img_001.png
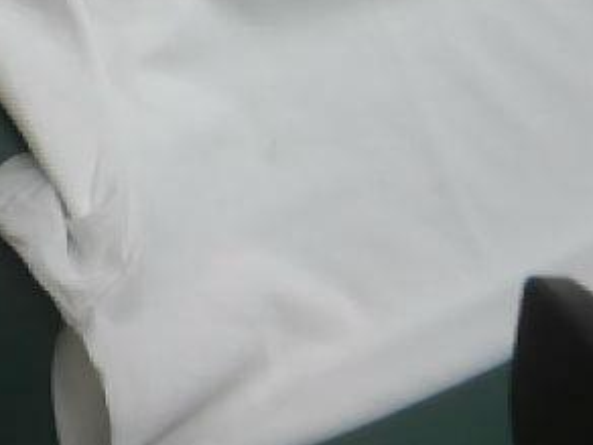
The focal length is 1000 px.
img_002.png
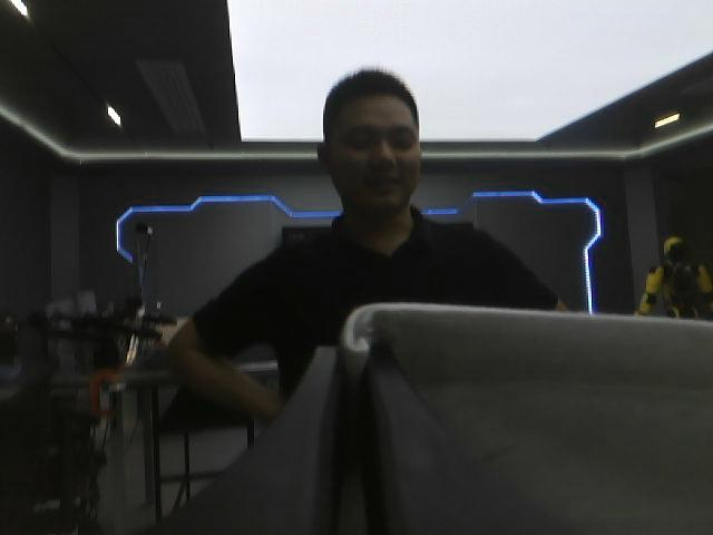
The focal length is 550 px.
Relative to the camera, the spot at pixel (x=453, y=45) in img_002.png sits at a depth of 2638 mm.
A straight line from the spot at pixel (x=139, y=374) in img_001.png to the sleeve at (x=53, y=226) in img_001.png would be 53 mm long.
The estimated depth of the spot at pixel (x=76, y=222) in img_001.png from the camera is 314 mm.
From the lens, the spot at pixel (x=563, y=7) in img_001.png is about 398 mm away.
